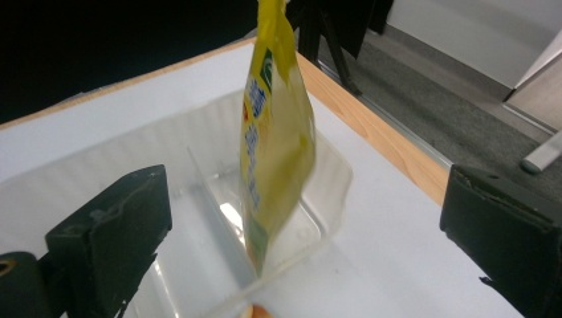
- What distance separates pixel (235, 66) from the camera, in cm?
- 43.8 centimeters
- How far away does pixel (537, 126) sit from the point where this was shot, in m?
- 1.264 meters
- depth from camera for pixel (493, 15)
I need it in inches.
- 48.0 inches
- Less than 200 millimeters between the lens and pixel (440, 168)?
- nope
